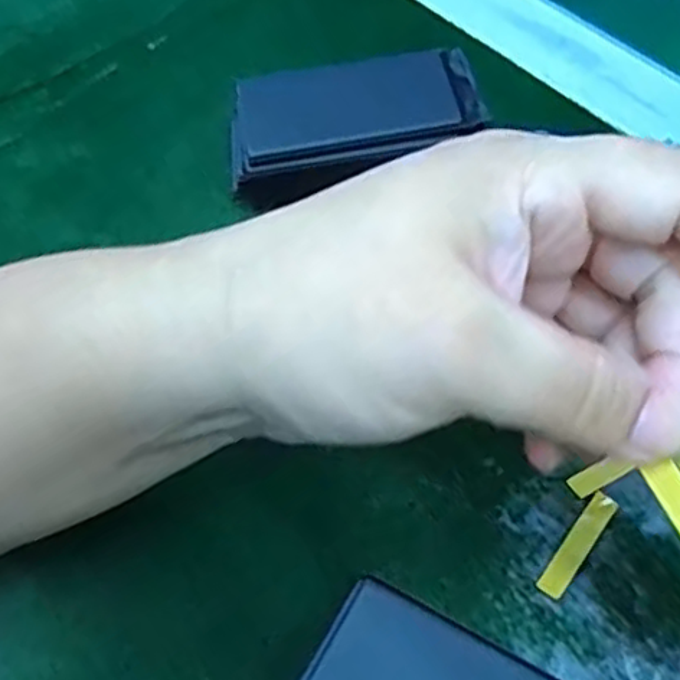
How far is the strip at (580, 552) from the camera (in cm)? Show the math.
Opposite edges: (608, 497), (546, 595)
Physical span ≈ 3.4 cm
Span in the image = sqrt((608 - 546)^2 + (595 - 497)^2) = 116 px
Focal length ≈ 850 px
Depth = focal length * physical span / span in the image = 850 * 3.4 / 116 = 24.9 cm
